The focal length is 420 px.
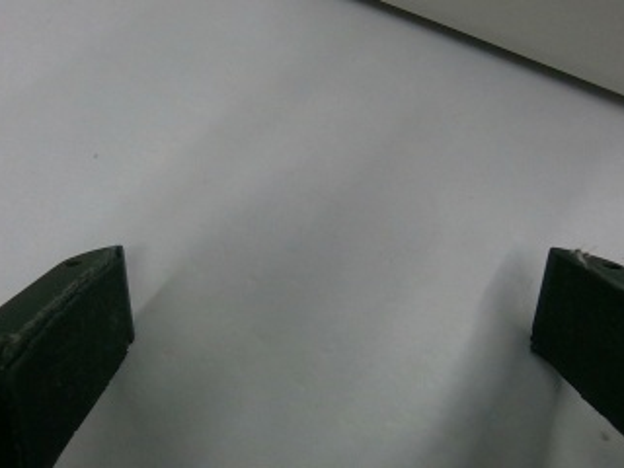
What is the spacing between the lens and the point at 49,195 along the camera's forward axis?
0.12 m

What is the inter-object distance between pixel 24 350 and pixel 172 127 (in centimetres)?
8.9

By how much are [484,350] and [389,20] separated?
0.12m

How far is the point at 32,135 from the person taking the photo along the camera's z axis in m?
0.12

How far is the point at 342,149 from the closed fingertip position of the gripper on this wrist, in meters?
0.04

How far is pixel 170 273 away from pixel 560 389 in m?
0.10

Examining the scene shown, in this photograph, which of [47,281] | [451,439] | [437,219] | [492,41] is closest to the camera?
[47,281]

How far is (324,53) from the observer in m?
0.14

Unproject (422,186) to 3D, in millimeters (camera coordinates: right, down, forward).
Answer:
(31, -14, 123)

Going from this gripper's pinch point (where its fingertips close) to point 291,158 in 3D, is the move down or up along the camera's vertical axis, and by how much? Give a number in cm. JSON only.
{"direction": "up", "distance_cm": 3.0}

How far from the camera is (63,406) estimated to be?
0.06 m

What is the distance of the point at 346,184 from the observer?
12.2 centimetres

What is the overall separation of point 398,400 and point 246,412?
0.114 ft

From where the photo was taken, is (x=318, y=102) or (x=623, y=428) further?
(x=318, y=102)

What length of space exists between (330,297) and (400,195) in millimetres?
36

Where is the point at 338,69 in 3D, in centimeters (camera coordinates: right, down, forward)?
(0.9, -5.5, 14.1)

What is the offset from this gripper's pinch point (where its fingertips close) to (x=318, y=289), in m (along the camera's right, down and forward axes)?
(-0.003, 0.007, -0.006)

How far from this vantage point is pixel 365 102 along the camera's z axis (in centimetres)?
13.5

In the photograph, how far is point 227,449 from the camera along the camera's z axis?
92 mm

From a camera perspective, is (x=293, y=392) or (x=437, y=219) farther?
(x=437, y=219)

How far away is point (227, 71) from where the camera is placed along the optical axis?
0.14 meters

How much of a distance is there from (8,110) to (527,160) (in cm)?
16.0

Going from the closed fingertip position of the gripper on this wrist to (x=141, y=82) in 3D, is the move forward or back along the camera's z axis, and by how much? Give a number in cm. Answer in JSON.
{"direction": "forward", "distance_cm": 2.1}

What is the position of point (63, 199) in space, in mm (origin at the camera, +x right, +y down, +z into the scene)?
(-70, -10, 116)

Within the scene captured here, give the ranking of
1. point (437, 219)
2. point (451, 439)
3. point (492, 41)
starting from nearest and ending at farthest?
point (451, 439) < point (437, 219) < point (492, 41)

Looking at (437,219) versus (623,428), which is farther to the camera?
(437,219)

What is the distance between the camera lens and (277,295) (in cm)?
10.7
